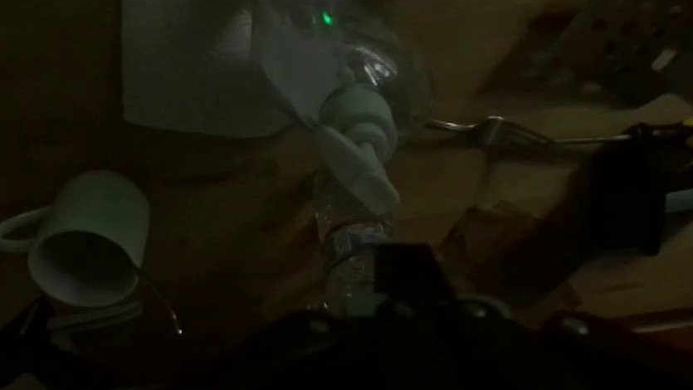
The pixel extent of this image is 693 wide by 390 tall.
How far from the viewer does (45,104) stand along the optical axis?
0.464 meters

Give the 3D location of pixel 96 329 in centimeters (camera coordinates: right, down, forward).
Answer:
(-25.7, 13.8, 60.1)

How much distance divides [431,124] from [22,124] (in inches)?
13.10

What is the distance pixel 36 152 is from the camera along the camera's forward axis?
48.6 centimetres

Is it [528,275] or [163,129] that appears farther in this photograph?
[528,275]

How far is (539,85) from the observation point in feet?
1.697

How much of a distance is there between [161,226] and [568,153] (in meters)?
0.371

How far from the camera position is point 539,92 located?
0.522 meters

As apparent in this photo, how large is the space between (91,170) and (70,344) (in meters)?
0.211

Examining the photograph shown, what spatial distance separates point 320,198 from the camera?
512 millimetres

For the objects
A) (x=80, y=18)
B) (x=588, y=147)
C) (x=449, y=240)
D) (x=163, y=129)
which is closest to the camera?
(x=80, y=18)

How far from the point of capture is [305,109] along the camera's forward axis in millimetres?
285

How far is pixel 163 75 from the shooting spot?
45.7cm

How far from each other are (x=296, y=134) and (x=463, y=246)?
8.29 inches

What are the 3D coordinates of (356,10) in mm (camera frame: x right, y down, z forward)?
(4, -93, 313)

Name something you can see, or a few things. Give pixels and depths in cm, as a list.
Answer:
- spatula (646, 29): 49.1 cm

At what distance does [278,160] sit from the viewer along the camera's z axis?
52.2cm

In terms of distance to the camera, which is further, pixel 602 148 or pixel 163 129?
pixel 602 148
